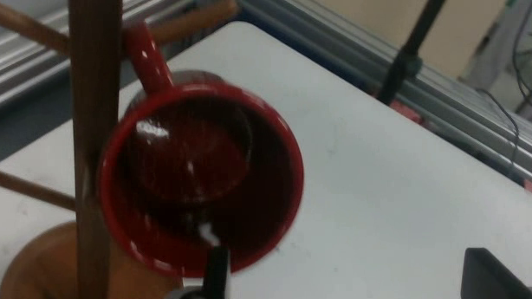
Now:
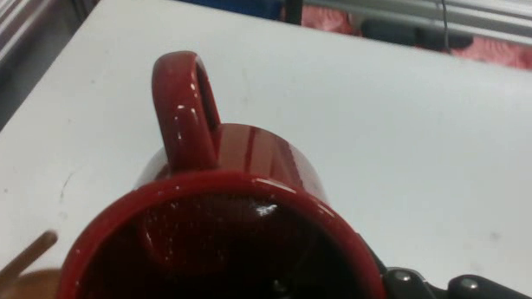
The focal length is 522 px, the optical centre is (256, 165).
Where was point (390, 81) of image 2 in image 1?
[461, 186]
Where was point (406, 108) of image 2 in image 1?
[471, 214]
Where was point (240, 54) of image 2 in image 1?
[335, 112]
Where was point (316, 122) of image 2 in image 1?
[388, 194]
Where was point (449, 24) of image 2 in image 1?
[514, 163]
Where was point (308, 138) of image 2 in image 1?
[378, 204]
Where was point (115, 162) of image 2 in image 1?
hidden
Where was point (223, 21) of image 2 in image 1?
[328, 80]
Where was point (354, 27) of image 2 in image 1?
hidden
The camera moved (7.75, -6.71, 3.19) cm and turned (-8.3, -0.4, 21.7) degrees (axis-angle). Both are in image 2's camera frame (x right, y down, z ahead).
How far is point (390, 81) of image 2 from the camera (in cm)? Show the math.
Same point in image 1: (461, 186)
Lens distortion: small
With the camera's turn undone = (461, 186) rotated by (8.3, 0.4, -21.7) degrees = (447, 32)
Shift in x = 447 - 390 = 57 px
Pixels from centre = 447 - 256 = 191 px
Depth = (focal length × move right - pixels from centre × move ahead) / shift = (522 × 7.75 - 191 × 3.19) / 57 = (4045.5 - 609.29) / 57 = 3436.21 / 57 = 60.3 cm
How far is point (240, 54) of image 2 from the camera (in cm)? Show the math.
Same point in image 1: (335, 112)
Lens distortion: small
With the camera's turn undone = (335, 112) rotated by (8.3, 0.4, -21.7) degrees = (301, 8)
Shift in x = 301 - 240 = 61 px
Pixels from centre = 301 - 256 = 45 px
Depth = (focal length × move right - pixels from centre × move ahead) / shift = (522 × 7.75 - 45 × 3.19) / 61 = (4045.5 - 143.55) / 61 = 3901.95 / 61 = 64.0 cm
